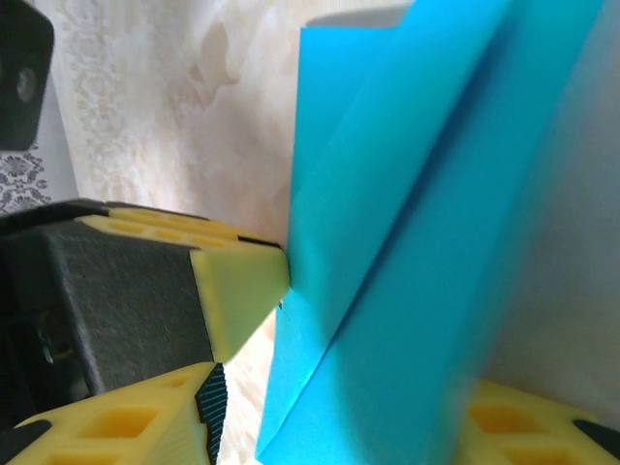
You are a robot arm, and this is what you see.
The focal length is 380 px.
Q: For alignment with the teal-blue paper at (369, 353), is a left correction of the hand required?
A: No.
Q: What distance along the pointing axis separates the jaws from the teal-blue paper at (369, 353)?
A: 0.015 metres.
